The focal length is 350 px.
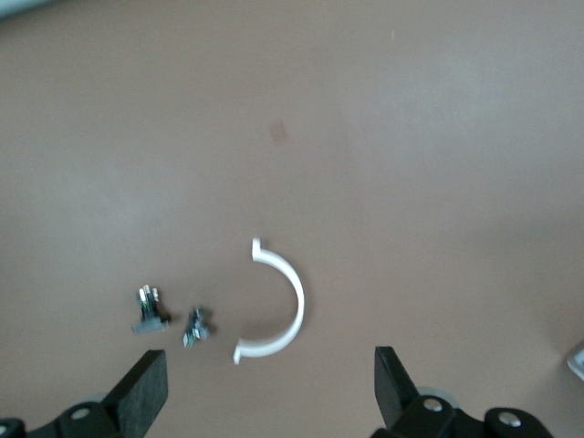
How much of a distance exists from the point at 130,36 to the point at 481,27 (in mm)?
512

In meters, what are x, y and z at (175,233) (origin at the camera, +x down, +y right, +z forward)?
(0.016, -0.187, 0.554)

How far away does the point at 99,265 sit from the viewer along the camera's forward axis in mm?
567

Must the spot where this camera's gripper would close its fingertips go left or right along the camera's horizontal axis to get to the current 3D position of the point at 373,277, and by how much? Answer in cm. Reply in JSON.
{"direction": "right", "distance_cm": 13.1}

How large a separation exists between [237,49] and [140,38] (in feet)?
0.48

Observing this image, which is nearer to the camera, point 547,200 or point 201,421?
point 547,200

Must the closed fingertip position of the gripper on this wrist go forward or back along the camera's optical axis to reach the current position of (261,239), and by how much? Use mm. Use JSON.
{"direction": "forward", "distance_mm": 383}

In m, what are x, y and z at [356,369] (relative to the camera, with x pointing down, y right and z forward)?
(0.233, 0.098, 0.561)

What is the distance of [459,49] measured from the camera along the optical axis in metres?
0.50

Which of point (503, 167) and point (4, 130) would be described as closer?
point (503, 167)

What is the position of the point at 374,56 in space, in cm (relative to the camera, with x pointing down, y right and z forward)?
(-24.1, 11.5, 50.8)

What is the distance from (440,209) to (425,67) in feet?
0.68

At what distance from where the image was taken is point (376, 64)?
50.9 centimetres

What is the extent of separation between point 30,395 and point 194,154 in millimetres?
501

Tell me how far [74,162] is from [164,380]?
521 millimetres

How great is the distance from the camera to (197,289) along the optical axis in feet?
1.84

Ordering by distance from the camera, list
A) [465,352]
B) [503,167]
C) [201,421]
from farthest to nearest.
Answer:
1. [201,421]
2. [465,352]
3. [503,167]

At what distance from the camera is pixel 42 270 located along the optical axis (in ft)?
1.88

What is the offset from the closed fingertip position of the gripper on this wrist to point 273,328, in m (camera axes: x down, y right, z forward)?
(0.106, -0.024, 0.397)

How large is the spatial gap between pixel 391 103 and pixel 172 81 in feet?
1.08

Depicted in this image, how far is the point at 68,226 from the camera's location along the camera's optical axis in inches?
22.18

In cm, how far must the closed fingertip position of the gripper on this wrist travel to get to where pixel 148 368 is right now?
5.6

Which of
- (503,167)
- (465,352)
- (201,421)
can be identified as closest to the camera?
(503,167)

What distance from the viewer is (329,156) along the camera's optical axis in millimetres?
528

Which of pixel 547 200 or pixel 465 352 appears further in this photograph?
pixel 465 352

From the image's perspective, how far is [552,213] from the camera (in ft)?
1.69

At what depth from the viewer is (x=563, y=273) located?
0.53 meters
